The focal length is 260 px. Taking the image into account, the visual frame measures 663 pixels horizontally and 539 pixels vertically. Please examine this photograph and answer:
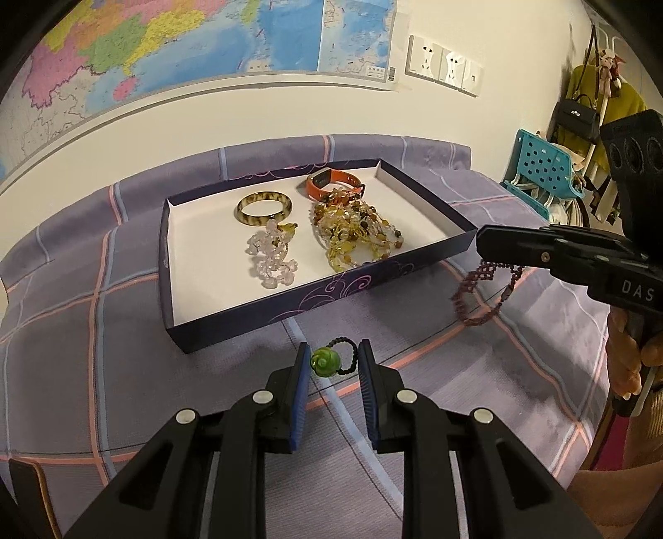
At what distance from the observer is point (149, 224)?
24.1cm

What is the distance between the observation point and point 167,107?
22.3cm

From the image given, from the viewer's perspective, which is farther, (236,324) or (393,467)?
(236,324)

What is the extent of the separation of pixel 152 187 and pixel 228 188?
129 mm

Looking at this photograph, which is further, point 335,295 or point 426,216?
point 426,216

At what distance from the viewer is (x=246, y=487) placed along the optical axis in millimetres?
43

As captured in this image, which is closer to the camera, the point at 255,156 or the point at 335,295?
the point at 335,295

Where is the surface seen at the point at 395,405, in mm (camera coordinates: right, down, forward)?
(21, 39, 75)

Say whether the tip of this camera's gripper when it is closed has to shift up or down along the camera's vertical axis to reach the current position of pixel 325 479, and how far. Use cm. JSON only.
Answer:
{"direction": "down", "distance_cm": 7.2}

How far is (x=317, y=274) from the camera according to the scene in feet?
0.70

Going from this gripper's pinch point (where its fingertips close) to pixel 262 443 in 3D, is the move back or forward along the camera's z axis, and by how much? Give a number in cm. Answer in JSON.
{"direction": "back", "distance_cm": 6.6}

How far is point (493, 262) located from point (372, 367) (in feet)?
0.29

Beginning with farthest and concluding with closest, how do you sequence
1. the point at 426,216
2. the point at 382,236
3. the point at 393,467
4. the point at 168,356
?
the point at 426,216
the point at 382,236
the point at 168,356
the point at 393,467

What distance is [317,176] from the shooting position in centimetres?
29.5

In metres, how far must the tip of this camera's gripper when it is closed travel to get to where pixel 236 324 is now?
0.07

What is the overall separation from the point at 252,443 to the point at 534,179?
3.314 feet

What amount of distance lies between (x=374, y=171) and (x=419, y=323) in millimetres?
258

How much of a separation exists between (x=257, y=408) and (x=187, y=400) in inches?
3.80

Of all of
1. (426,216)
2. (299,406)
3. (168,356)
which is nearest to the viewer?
(299,406)

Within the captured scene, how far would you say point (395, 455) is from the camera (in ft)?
0.41

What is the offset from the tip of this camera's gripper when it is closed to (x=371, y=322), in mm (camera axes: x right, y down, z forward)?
(30, -8, 57)

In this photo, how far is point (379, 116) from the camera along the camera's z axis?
389 millimetres

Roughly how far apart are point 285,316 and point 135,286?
14.9 cm

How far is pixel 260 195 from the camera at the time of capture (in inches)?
11.10

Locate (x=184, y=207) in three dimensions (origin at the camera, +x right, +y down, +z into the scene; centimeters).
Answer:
(-17.2, -9.2, 24.8)

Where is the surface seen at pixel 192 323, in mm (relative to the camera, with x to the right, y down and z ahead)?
(-84, 22, 136)

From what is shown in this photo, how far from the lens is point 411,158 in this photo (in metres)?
0.46
